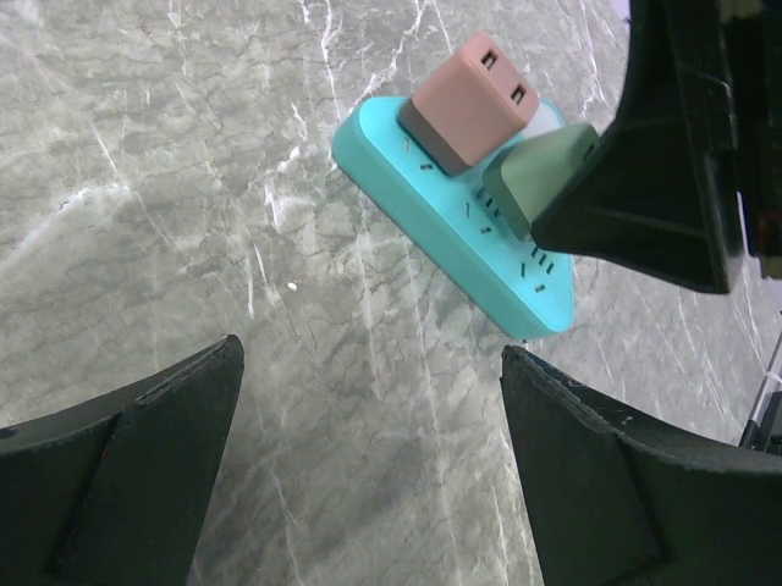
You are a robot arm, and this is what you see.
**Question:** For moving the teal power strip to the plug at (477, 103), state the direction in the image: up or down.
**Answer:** up

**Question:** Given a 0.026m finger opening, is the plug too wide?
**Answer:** yep

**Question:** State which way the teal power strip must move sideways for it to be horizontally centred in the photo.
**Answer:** left

